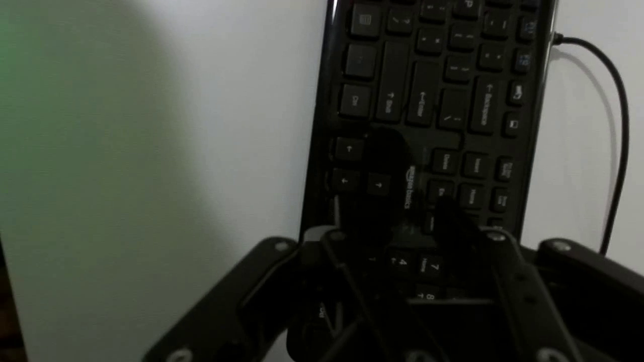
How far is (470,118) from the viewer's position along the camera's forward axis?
0.22 m

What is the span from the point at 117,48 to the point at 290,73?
0.10m

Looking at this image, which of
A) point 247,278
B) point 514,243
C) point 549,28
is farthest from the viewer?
point 549,28

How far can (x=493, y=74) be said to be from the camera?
8.62 inches

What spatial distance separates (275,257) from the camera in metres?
0.11

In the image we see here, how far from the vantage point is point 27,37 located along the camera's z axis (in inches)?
8.49

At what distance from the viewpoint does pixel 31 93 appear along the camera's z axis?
21.8cm

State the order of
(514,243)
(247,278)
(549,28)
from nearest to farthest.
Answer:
(247,278), (514,243), (549,28)

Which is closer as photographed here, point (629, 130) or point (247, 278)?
point (247, 278)

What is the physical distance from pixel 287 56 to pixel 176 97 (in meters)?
0.07

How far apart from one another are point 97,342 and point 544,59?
12.70 inches

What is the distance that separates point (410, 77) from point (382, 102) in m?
0.02

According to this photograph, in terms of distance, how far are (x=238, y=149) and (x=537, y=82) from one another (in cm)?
18.4

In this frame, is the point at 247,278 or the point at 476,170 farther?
the point at 476,170

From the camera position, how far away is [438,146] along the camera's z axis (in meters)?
0.23

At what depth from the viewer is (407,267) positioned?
0.748 feet

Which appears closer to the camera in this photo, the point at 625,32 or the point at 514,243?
the point at 514,243

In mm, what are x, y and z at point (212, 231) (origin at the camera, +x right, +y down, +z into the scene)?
(-70, 31, 231)

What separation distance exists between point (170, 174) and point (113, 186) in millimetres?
34

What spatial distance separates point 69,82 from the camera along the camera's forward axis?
8.62 inches

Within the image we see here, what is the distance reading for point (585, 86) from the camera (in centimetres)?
23.6

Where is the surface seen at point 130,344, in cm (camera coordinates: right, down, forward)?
(-12.3, 10.3, 23.3)

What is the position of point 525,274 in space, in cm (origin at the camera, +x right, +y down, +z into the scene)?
(5.3, 2.4, 9.7)
